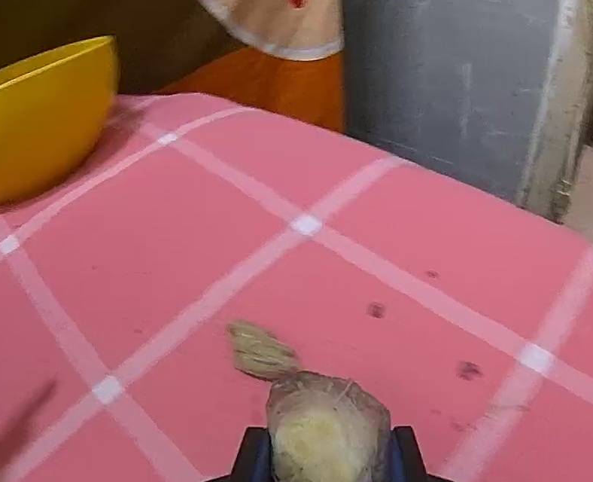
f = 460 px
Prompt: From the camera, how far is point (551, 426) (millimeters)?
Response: That's 113 millimeters.

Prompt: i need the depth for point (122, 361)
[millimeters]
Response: Maybe 148 millimeters.

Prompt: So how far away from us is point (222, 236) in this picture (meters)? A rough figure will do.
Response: Roughly 0.19 meters from the viewpoint.

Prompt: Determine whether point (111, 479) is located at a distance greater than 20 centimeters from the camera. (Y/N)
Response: N

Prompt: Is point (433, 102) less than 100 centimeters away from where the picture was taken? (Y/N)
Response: Y

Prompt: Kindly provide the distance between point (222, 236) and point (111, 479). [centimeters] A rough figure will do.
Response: The distance is about 10 centimeters.

